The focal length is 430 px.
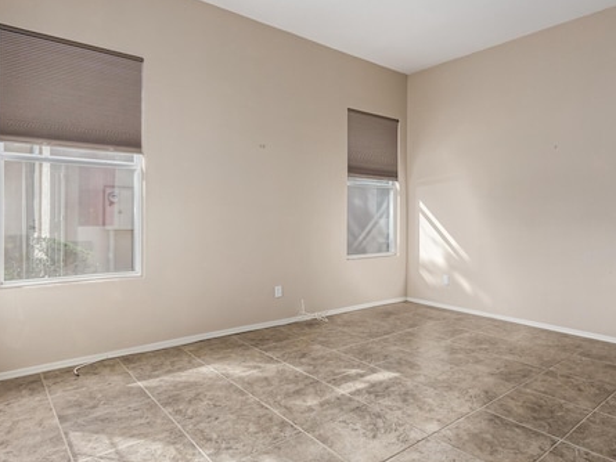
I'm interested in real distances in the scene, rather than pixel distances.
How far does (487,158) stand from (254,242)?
9.40 feet

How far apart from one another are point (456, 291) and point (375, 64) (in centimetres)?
313

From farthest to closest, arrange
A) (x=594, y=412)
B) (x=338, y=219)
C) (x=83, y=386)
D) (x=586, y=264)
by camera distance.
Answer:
1. (x=338, y=219)
2. (x=586, y=264)
3. (x=83, y=386)
4. (x=594, y=412)

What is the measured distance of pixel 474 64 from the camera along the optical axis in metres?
4.92

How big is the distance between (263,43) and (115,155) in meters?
1.89

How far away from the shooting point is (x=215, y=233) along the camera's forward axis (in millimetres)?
4244

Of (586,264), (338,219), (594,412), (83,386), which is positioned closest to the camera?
(594,412)

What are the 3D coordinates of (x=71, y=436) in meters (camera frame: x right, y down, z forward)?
(-1.26, 1.10, 2.52)

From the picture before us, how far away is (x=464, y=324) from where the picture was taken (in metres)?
4.56

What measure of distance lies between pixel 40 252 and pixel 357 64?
3912 millimetres

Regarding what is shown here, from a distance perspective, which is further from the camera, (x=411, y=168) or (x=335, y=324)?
(x=411, y=168)

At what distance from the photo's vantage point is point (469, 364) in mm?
3357

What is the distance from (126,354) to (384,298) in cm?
314

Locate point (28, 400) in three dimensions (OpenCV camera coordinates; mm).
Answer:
(-1756, 1073, 3006)

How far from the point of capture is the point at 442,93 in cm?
532

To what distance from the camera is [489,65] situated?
187 inches

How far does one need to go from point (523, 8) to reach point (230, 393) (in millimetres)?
4225

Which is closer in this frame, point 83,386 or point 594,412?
point 594,412

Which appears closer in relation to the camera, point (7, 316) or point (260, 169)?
point (7, 316)

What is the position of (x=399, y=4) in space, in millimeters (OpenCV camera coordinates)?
(879, -2171, 3918)

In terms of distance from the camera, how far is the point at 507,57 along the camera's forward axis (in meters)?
4.56

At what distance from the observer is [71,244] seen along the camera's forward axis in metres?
3.68

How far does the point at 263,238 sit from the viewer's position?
15.0 feet
